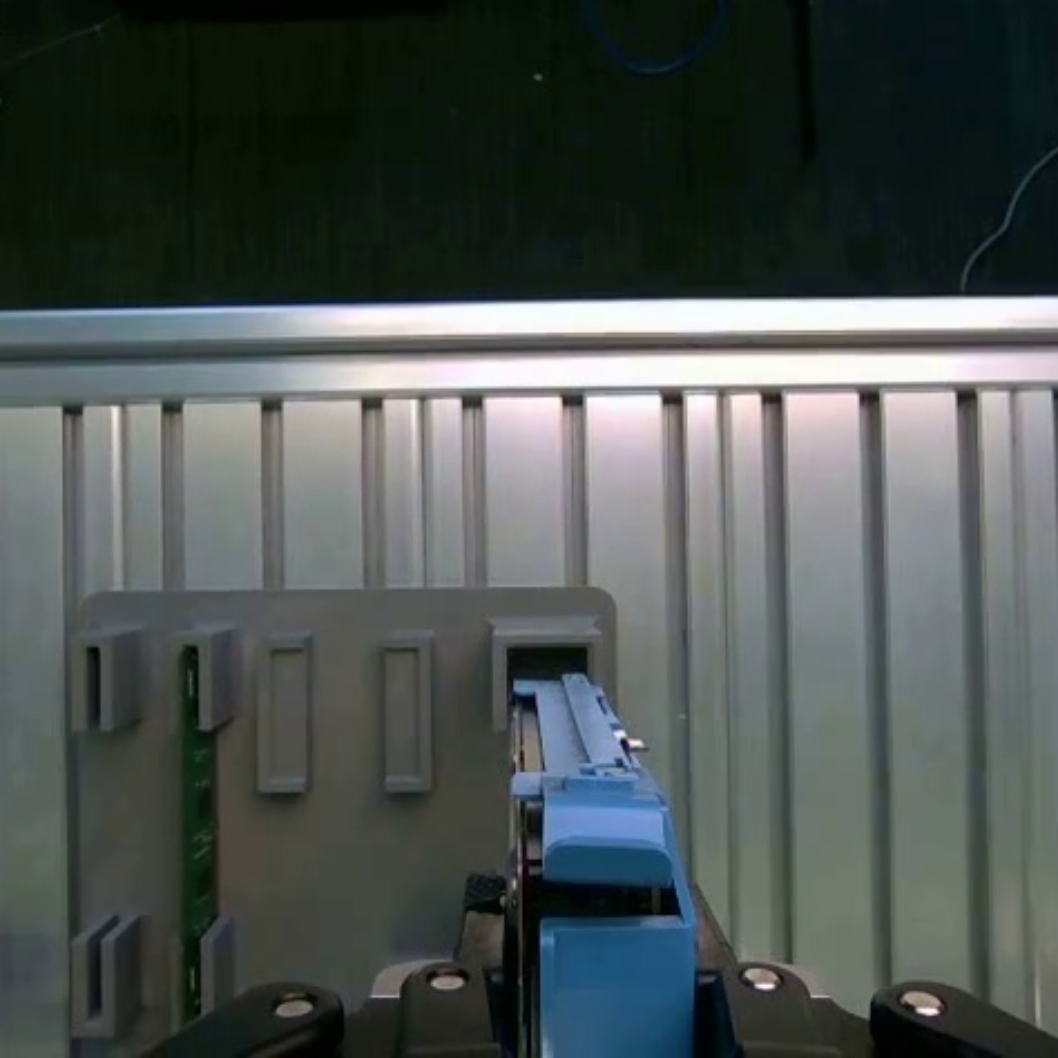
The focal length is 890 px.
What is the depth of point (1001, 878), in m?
0.349
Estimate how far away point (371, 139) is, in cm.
117.2
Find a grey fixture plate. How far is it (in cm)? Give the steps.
Position in the image: (351, 701)
Edges: (342, 592), (345, 996)
Apparent size = sqrt((345 - 342)**2 + (996 - 592)**2) = 404 px
Real size ~ 15.4 cm
Depth = focal length * real size / apparent size = 890 * 15.4 / 404 = 33.9 cm
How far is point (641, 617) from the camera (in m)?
0.349
